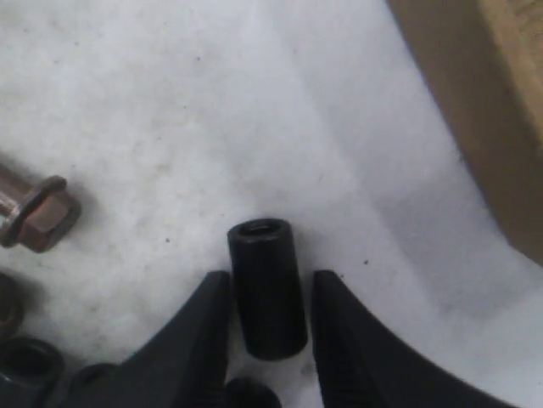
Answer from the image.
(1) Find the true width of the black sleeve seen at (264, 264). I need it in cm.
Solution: 1.8 cm
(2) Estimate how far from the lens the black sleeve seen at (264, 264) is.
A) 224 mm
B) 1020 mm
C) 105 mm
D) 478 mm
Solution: C) 105 mm
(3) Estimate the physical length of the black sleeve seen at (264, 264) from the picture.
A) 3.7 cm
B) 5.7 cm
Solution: A) 3.7 cm
